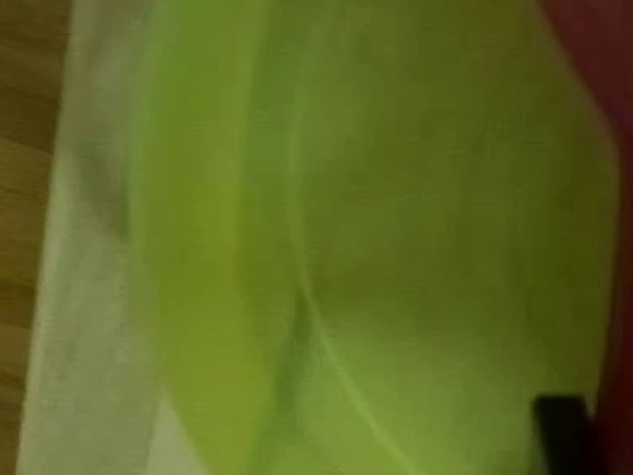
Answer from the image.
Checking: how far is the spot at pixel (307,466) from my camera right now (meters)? 0.188 m
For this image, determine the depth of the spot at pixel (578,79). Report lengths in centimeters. 15.5 cm
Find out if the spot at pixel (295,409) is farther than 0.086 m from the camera Yes
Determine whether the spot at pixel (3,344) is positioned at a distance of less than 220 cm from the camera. Yes
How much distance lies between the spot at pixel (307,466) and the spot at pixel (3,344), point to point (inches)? 47.6 in
